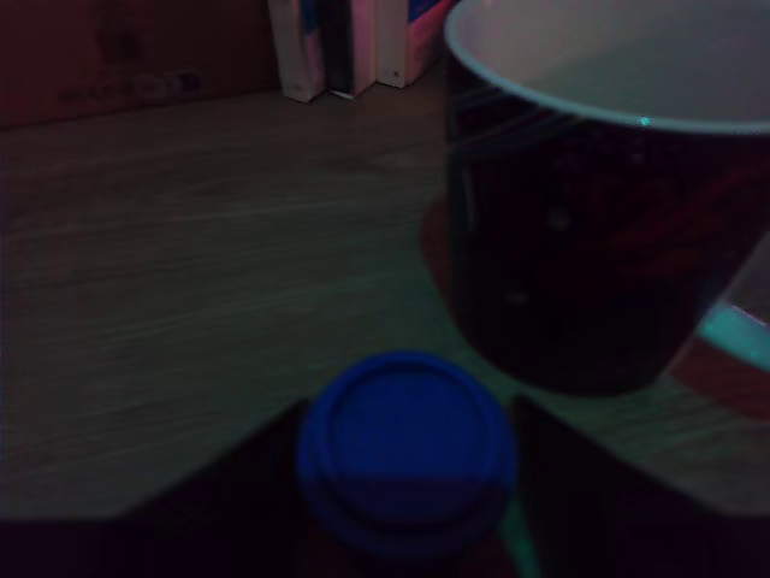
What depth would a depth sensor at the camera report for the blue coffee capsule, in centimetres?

around 9.0 cm

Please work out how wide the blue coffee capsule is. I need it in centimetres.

around 3.4 cm

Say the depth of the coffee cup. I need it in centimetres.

around 10.3 cm

